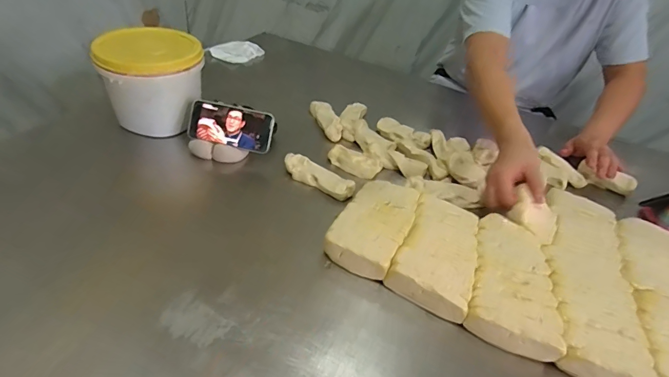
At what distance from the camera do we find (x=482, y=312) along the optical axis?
1.585 ft

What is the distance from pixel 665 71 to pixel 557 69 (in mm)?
594

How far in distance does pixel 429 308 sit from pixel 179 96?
559mm

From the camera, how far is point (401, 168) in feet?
2.481

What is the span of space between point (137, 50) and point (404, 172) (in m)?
0.528

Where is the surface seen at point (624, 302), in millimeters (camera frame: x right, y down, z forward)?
(376, 148, 503)

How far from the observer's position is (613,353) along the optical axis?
450 millimetres

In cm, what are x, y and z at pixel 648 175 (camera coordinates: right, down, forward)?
(122.9, -5.1, 152.1)

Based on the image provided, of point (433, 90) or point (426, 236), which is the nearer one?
point (426, 236)

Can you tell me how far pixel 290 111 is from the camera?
88.7 centimetres

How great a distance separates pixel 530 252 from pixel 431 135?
1.134 feet

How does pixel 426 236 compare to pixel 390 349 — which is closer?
pixel 390 349

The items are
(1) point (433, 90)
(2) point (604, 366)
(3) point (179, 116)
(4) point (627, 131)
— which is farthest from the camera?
(4) point (627, 131)

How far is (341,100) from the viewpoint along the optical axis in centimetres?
106.3

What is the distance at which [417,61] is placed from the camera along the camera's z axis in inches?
61.83

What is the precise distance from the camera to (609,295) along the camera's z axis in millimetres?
510

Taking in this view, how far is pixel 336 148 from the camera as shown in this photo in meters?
0.752

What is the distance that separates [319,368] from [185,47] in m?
0.597

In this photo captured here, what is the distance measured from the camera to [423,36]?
151.2 centimetres

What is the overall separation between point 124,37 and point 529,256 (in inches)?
30.16

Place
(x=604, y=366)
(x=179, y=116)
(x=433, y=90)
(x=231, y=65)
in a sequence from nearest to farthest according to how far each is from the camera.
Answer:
(x=604, y=366) → (x=179, y=116) → (x=231, y=65) → (x=433, y=90)

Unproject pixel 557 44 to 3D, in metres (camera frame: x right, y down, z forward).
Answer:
(0.600, -0.387, 1.044)
